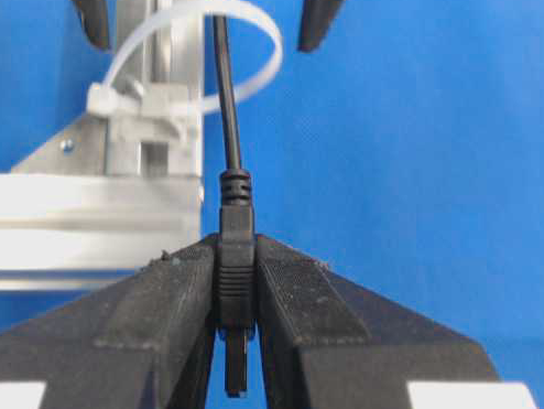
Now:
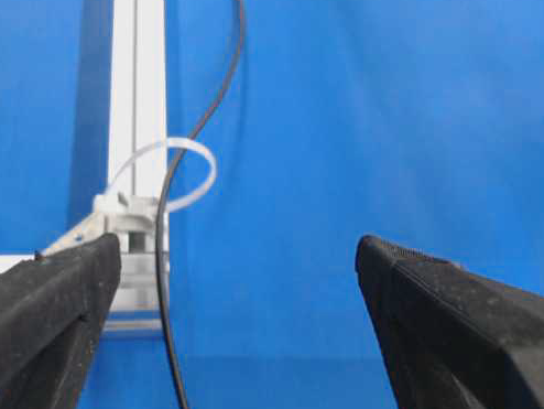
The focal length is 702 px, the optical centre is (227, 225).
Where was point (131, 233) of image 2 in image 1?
[146, 144]
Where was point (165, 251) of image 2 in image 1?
[198, 175]
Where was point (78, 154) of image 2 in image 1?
[75, 13]
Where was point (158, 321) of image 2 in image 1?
hidden
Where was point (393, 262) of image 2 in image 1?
on the gripper
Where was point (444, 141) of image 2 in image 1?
out of view
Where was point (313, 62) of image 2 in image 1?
out of view
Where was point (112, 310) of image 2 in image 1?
[115, 268]
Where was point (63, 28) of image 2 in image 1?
out of view
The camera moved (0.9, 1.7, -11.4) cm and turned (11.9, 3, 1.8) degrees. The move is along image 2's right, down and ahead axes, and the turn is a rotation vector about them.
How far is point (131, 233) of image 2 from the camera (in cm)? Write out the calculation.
In image 1: (146, 144)
Lens distortion: small
Corrected for the turn = (146, 144) rotated by (-11.9, -3, -1.8) degrees = (108, 293)
Disparity in y = 293 - 233 = 60 px
Pixels from centre = 293 - 225 = 68 px
Depth = (focal length × move down - pixels from centre × move ahead) / disparity = (702 × 1.7 - 68 × (-11.4)) / 60 = (1193.4 - (-775.2)) / 60 = 1968.6 / 60 = 32.8 cm
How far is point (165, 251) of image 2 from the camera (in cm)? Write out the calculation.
In image 1: (198, 175)
Lens distortion: small
Corrected for the turn = (198, 175) rotated by (-11.9, -3, -1.8) degrees = (161, 323)
Disparity in y = 323 - 251 = 72 px
Pixels from centre = 323 - 225 = 98 px
Depth = (focal length × move down - pixels from centre × move ahead) / disparity = (702 × 1.7 - 98 × (-11.4)) / 72 = (1193.4 - (-1117.2)) / 72 = 2310.6 / 72 = 32.1 cm
